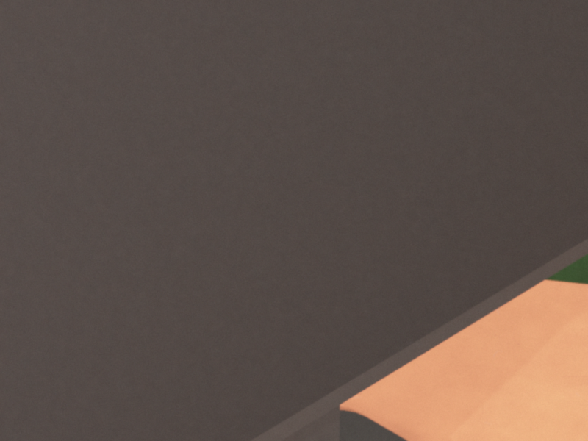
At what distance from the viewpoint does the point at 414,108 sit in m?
0.723

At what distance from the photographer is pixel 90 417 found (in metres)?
0.641

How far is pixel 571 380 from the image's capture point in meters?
0.953

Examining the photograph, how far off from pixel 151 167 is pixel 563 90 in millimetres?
275

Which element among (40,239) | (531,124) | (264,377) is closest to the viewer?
(40,239)

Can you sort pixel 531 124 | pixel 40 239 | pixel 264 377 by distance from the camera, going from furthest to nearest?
pixel 531 124 → pixel 264 377 → pixel 40 239

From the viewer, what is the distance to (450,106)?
29.25 inches

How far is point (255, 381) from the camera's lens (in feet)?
2.333

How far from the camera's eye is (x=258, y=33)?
2.072 ft

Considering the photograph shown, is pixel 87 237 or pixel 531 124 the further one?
pixel 531 124

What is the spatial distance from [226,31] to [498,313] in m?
0.447

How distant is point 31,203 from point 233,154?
0.100 meters

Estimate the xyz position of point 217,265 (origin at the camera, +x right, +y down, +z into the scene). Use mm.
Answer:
(-31, 19, 664)

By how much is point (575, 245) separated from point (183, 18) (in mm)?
347

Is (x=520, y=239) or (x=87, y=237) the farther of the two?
(x=520, y=239)

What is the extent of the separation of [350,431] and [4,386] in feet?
1.081

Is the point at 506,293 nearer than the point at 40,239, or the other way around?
the point at 40,239

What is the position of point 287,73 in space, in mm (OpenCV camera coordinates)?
(-3, -60, 653)

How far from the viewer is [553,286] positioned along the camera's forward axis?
3.426 ft

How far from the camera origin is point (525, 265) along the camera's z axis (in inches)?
33.22

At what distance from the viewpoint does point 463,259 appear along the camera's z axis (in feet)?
2.618

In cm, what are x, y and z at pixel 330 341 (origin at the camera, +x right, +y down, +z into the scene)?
(1.7, 5.6, 74.1)

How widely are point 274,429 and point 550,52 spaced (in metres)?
0.229
